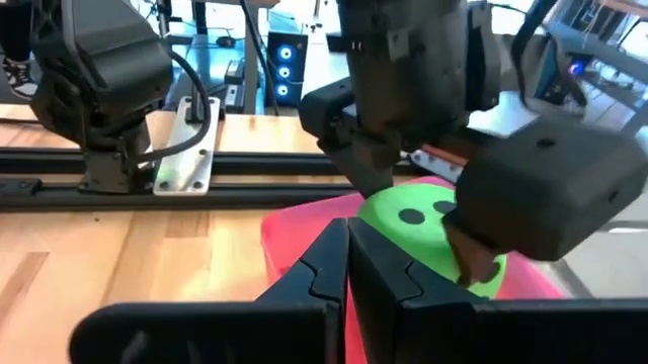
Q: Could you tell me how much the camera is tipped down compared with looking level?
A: 41 degrees
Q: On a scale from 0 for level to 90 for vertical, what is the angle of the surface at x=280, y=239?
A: 41 degrees
